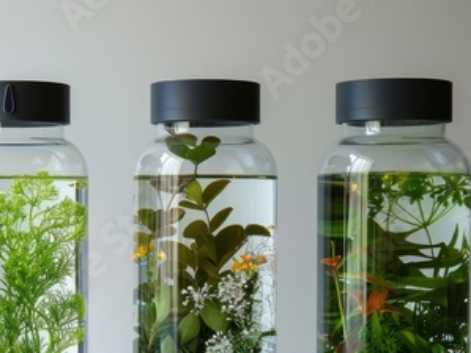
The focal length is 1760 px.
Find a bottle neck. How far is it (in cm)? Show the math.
Pixel: (396, 131)
Opposite edges: (344, 130), (445, 131)
Span in the image = √((445 − 344)² + (131 − 130)²) = 101 px
True span ≈ 5.8 cm
Distance = focal length × true span ÷ span in the image = 1760 × 5.8 ÷ 101 = 101.1 cm
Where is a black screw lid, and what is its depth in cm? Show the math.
Pixel: (394, 101)
Opposite edges: (336, 101), (452, 101)
Span in the image = 452 − 336 = 116 px
True span ≈ 6.5 cm
Distance = focal length × true span ÷ span in the image = 1760 × 6.5 ÷ 116 = 98.6 cm
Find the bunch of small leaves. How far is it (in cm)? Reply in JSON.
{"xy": [180, 320], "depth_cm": 100.5}
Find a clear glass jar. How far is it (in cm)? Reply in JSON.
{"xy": [394, 297], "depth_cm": 99.0}
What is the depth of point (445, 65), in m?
1.155
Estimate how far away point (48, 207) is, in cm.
100.6
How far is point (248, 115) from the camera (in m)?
0.996
